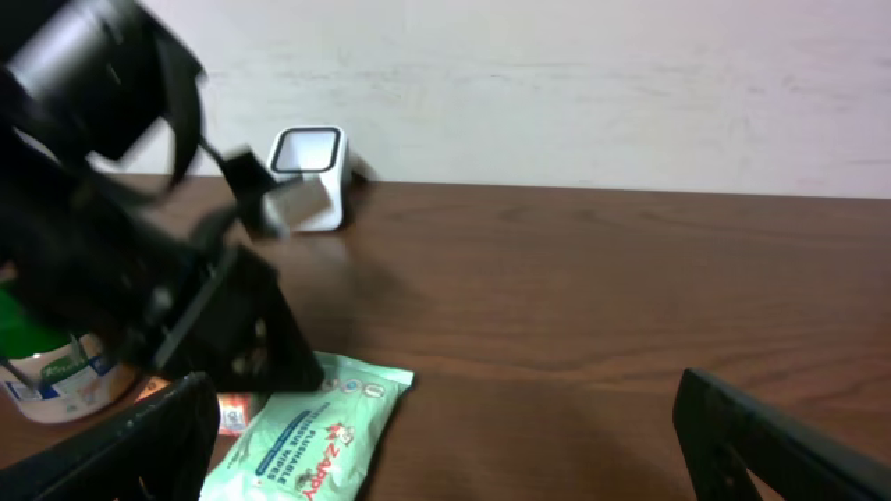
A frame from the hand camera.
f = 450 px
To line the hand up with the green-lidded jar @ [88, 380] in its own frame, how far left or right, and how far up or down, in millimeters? 225 millimeters left, 123 millimeters down
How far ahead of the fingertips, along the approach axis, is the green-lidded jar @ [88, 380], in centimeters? 14.9 centimeters
